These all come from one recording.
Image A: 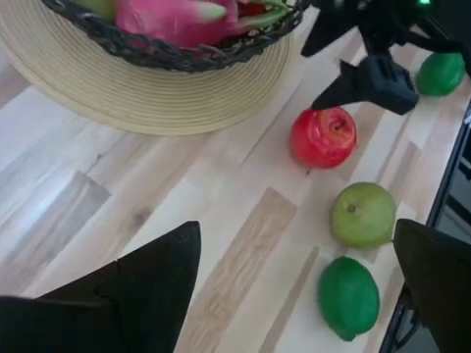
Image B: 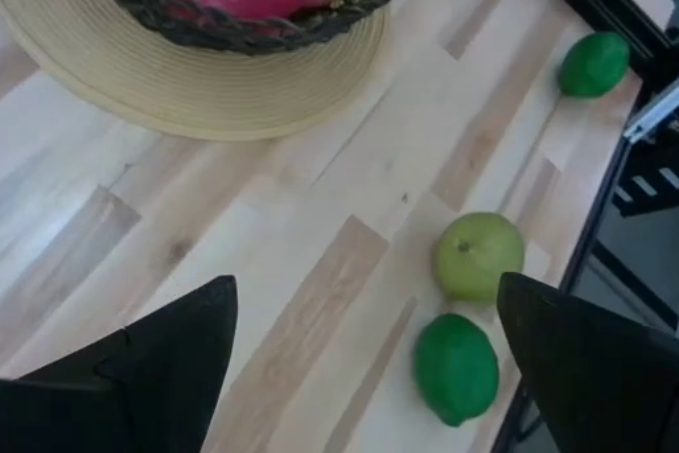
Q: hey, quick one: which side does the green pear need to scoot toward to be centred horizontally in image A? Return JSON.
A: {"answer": "left"}
